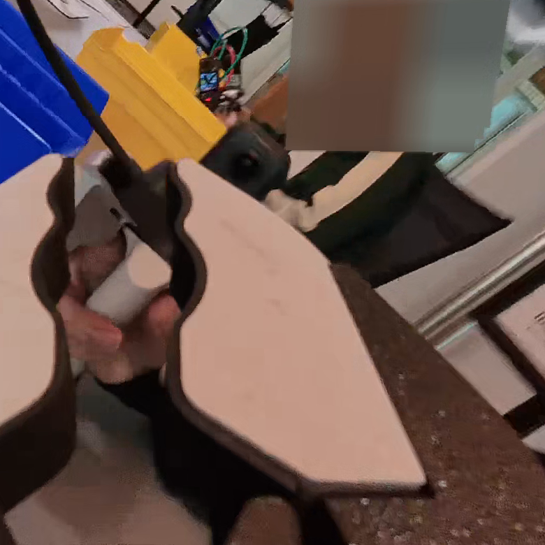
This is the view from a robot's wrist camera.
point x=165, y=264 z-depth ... 0.278 m.
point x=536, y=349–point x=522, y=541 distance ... 0.736 m.
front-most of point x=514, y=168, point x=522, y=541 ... Point x=522, y=541.
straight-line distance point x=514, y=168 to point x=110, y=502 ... 4.225 m.
